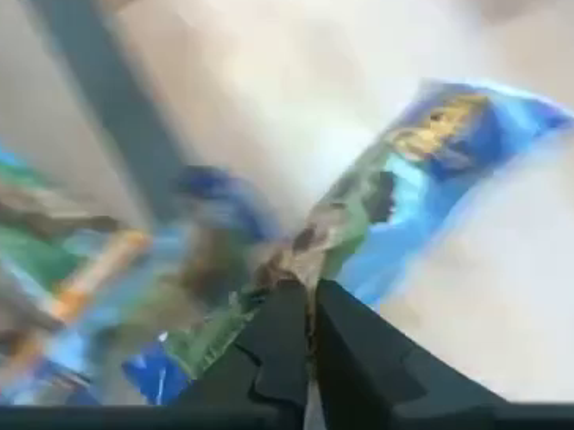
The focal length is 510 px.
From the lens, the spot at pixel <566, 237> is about 19 centimetres away.
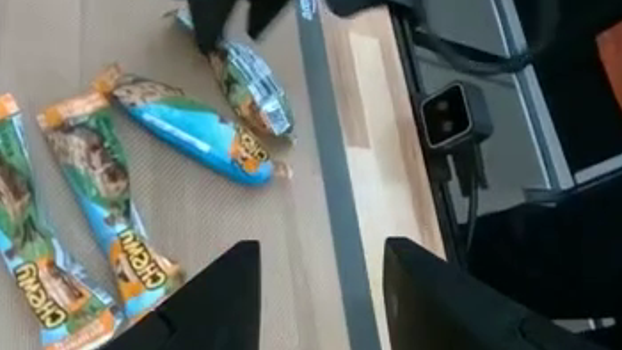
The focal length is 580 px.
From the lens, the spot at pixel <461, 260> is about 46 centimetres away.
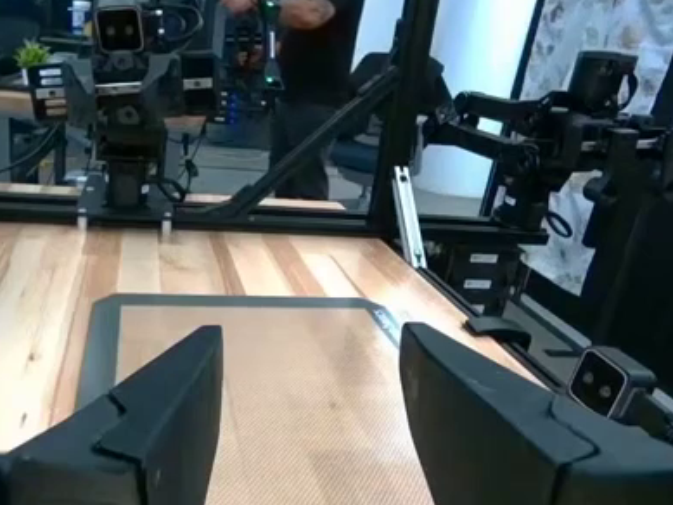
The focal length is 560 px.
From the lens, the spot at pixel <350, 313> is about 58 centimetres away.
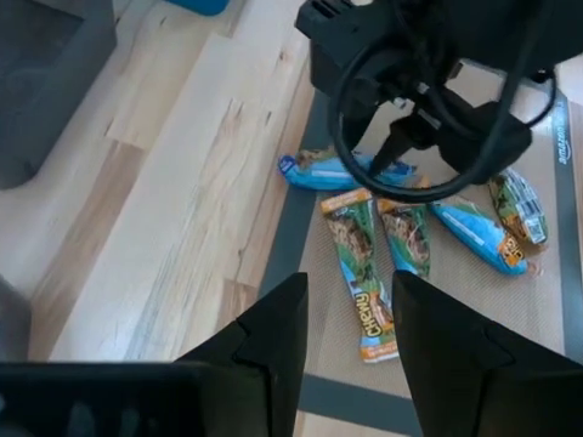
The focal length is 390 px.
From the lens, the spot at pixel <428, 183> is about 37 centimetres away.
